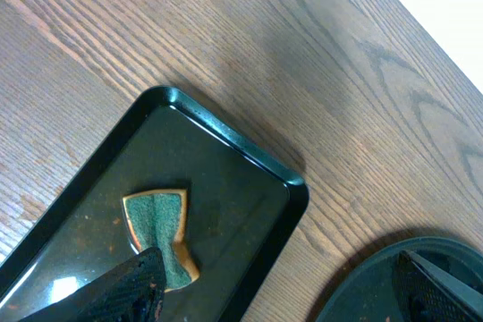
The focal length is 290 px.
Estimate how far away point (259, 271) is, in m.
0.292
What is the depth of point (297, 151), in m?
0.342
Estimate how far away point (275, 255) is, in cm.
28.8
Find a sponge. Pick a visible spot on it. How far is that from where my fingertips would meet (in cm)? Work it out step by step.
Where the fingertips would meet: pixel (276, 264), depth ≈ 9.5 cm
Sponge: pixel (155, 207), depth ≈ 25.7 cm
Ahead = object depth − fingertip depth = 25.7 − 9.5 = 16.2 cm
Right of the fingertips ≈ -10.9 cm
Down from the fingertips ≈ 0.7 cm
Total distance = √(ahead² + right² + down²) = √(16.2² + (-10.9)² + 0.7²) = 19.5 cm
